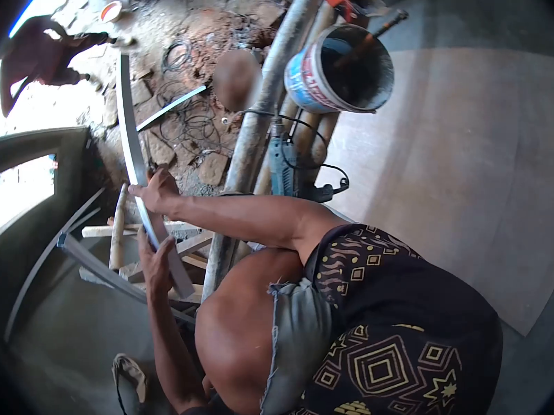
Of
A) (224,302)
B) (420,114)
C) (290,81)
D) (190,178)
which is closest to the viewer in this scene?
(224,302)

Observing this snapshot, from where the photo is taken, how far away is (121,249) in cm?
73.4

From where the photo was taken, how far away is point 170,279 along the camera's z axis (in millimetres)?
390

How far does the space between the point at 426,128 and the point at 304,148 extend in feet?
2.590

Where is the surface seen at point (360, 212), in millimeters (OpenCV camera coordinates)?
(486, 31, 1178)

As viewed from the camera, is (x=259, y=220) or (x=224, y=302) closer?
(x=224, y=302)

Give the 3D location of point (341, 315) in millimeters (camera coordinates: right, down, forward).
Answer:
(55, 95, 163)

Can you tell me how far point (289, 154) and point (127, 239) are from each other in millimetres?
899

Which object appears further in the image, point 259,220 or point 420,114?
point 420,114

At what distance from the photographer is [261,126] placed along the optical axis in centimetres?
47.8

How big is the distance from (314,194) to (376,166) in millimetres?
747

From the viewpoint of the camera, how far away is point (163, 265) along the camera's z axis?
37.1cm

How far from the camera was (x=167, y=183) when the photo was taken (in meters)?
0.378

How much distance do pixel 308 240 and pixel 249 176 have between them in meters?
0.292

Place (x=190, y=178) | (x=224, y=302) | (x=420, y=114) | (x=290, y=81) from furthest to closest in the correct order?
(x=190, y=178), (x=420, y=114), (x=290, y=81), (x=224, y=302)

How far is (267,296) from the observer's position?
0.578 feet

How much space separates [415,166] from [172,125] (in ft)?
6.056

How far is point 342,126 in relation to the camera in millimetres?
1308

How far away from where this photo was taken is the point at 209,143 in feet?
5.888

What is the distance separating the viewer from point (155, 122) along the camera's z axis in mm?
1535

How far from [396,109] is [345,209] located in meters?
0.696

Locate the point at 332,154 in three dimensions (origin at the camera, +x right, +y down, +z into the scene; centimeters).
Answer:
(37.8, -36.3, 140.1)
